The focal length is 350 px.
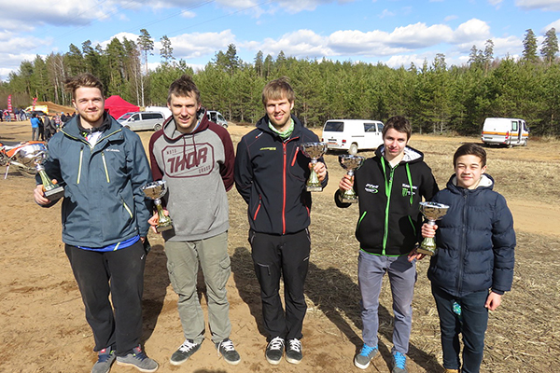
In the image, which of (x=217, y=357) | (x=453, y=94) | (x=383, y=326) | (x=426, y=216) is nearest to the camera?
(x=426, y=216)

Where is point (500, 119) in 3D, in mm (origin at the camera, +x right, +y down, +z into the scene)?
(13279, -4015, 21016)

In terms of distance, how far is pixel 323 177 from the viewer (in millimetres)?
2814

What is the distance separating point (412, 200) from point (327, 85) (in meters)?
40.7

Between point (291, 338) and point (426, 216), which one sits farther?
point (291, 338)

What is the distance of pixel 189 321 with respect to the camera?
3.07 metres

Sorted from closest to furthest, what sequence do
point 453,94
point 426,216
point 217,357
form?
point 426,216, point 217,357, point 453,94

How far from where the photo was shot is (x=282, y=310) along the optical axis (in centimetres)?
322

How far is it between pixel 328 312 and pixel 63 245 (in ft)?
14.3

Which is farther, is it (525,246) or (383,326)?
(525,246)

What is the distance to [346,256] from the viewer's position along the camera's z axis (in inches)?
218

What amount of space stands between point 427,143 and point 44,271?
23.1 meters

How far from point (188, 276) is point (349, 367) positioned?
160 cm

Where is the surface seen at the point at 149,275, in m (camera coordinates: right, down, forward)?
(-1.74, 1.19, 4.66)

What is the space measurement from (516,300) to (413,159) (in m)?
2.82

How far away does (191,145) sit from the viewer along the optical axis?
2855 mm

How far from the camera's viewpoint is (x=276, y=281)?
3.06 meters

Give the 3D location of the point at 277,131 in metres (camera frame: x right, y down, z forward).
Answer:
(-0.02, -0.46, 2.89)

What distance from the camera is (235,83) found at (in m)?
43.8

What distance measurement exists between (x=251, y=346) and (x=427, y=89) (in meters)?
31.3

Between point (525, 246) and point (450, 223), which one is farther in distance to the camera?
point (525, 246)

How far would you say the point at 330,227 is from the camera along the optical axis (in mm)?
7070

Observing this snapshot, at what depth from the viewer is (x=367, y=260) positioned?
295cm
